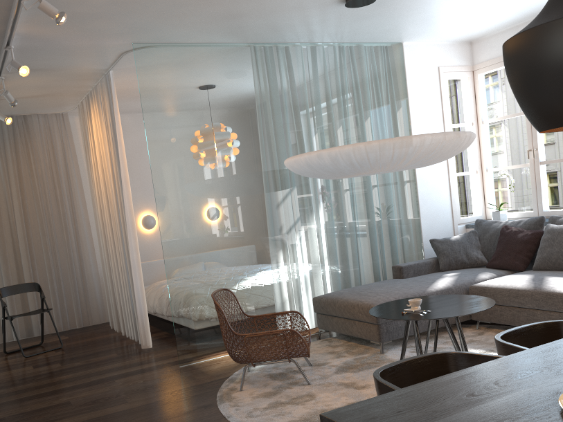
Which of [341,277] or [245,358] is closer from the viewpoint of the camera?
[245,358]

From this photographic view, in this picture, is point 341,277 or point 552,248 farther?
point 341,277

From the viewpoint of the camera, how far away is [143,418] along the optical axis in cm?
398

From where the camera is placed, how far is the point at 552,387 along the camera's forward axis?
1810 mm

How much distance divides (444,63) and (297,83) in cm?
187

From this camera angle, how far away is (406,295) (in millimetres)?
5082

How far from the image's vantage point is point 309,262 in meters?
5.93

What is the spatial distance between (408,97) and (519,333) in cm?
437

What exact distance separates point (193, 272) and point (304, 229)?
1.20 m

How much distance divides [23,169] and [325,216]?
3.94m

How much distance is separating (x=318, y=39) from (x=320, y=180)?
1.32 m

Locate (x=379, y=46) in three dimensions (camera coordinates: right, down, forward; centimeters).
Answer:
(98, -165, 644)

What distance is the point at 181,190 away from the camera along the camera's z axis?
17.5 ft

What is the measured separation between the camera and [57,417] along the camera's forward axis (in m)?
4.21

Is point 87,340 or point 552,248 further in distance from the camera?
point 87,340

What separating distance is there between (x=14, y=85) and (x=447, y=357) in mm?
5255

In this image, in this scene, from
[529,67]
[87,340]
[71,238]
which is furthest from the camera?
[71,238]

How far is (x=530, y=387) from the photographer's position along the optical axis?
1824 mm

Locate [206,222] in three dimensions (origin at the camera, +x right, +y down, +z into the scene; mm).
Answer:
(-672, 102, 5438)

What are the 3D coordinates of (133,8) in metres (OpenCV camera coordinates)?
(-1.03, -1.41, 4.40)

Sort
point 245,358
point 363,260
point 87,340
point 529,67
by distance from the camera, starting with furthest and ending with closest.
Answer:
point 87,340, point 363,260, point 245,358, point 529,67

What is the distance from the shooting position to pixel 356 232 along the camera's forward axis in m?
6.22

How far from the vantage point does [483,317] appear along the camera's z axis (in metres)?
5.20
